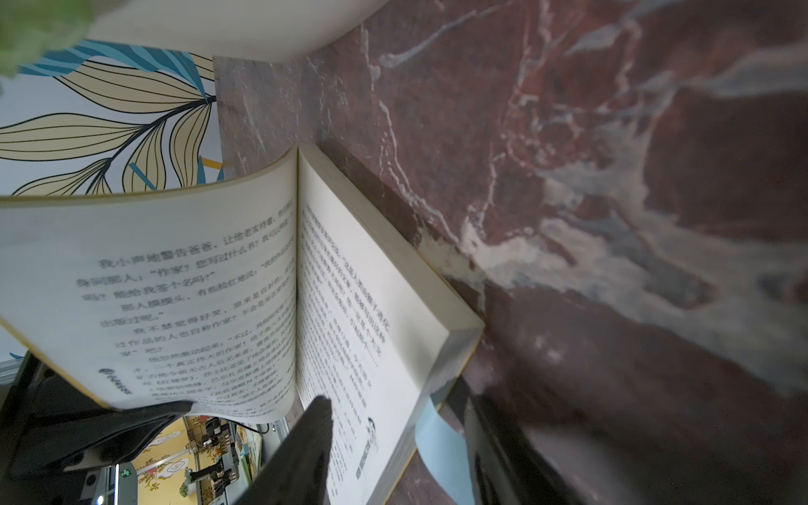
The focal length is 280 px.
With the camera looking straight north, which compass direction, east or west, leads from the page at (147, 288) toward the pale blue sticky note at (442, 444)?
east
Making a collage where they overlap and the real depth order is kept, which of the pale blue sticky note at (442, 444) or the book at (242, 293) goes behind?
the book
Would the camera flash's light be weaker by the time it reached the book at (242, 293) than at the pale blue sticky note at (442, 444)?
yes
The gripper is over the page at (147, 288) and must go to the pale blue sticky note at (442, 444). Which way across the image should it move, left or right?
right
Suppose the arm on whichever side of the frame is closer handles the book at (242, 293). Is that the left-side arm?
yes
